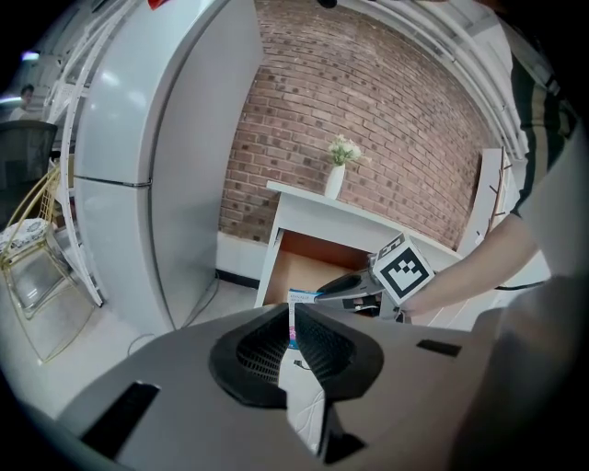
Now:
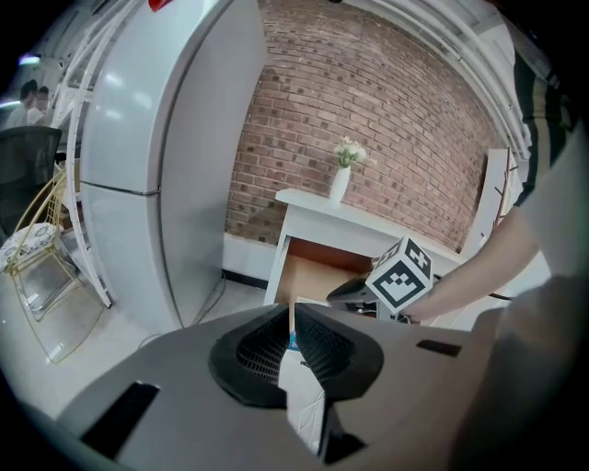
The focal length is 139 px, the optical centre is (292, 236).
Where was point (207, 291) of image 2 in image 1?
[200, 291]
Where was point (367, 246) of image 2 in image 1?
[363, 240]
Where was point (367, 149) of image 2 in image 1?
[362, 148]
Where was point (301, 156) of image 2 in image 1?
[296, 155]
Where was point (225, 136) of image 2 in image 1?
[220, 133]
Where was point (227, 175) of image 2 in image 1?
[221, 173]
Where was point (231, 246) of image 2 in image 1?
[225, 245]
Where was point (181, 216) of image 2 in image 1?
[173, 212]
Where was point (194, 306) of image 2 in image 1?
[187, 307]
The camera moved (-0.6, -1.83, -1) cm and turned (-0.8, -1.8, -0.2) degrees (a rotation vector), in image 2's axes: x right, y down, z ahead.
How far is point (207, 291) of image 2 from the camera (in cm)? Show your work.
In image 1: (200, 291)
Lens distortion: too large to triangulate
Estimated depth: about 74.8 cm
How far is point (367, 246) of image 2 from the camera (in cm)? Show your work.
In image 1: (363, 240)
Lens distortion: small
Without the rotation = (363, 240) rotated by (0.8, 1.8, 0.2) degrees = (369, 238)
Disparity in y = 238 - 246 = -8 px, too small to triangulate
Estimated depth: about 31.6 cm
